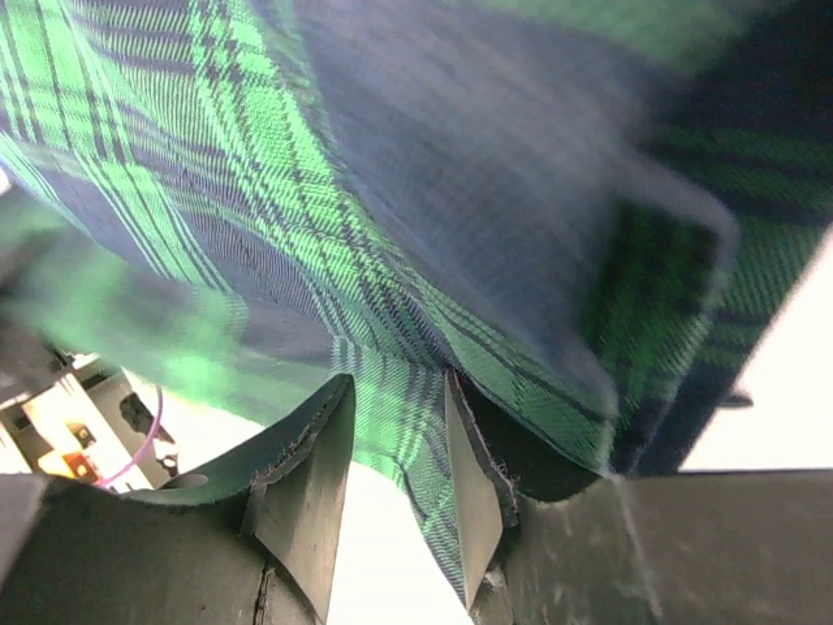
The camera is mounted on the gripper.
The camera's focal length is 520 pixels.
**What distance separates the plaid hem at pixel [417, 391] from the camera? Tell me briefly.**
Close to 6in.

